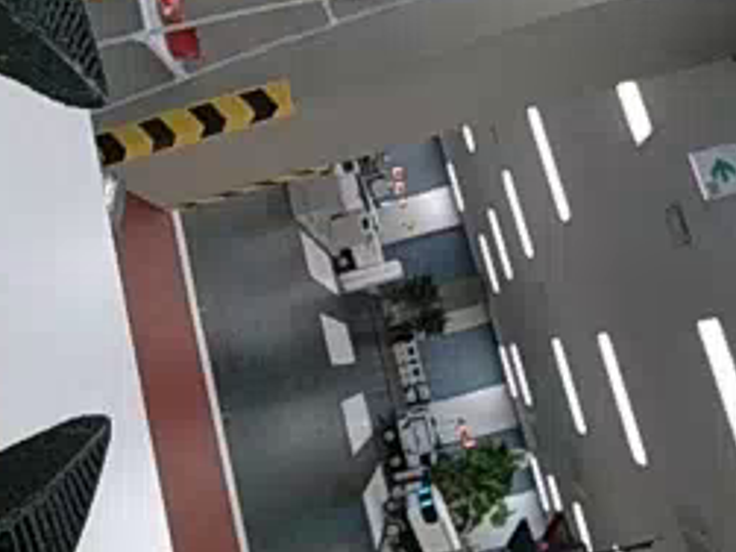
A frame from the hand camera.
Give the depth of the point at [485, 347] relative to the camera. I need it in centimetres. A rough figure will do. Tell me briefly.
In this image, the depth of the point at [485, 347] is roughly 1287 centimetres.
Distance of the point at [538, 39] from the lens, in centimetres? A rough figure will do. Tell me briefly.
The camera sees the point at [538, 39] at a depth of 220 centimetres.
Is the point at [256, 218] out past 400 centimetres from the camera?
yes
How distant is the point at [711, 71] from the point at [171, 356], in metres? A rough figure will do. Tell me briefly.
The point at [711, 71] lies at a distance from the point at [171, 356] of about 2.88 metres.
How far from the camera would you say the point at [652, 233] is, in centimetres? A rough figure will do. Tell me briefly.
The camera is separated from the point at [652, 233] by 436 centimetres.
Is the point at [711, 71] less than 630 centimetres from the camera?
yes
